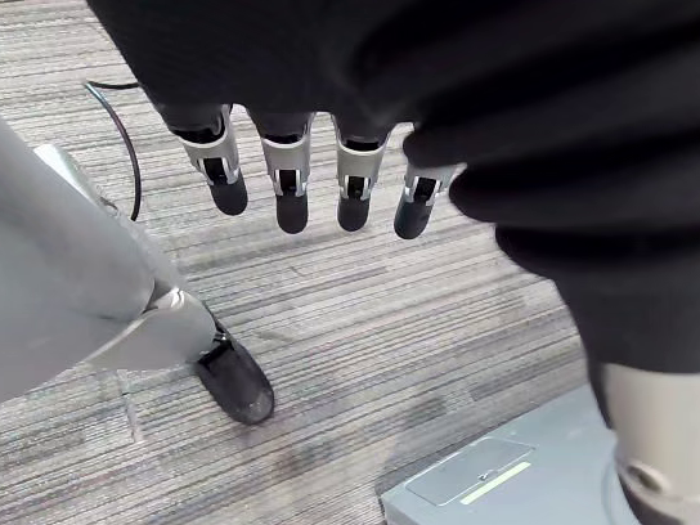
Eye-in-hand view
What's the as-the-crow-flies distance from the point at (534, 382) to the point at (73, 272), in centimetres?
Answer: 64.2 centimetres
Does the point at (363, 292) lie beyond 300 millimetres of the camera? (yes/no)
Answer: Yes
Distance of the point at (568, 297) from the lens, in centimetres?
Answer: 7.4 centimetres
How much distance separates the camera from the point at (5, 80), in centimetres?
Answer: 55.5 centimetres
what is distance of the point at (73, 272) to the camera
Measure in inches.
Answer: 4.9 inches
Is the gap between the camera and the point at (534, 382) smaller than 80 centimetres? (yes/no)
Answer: Yes
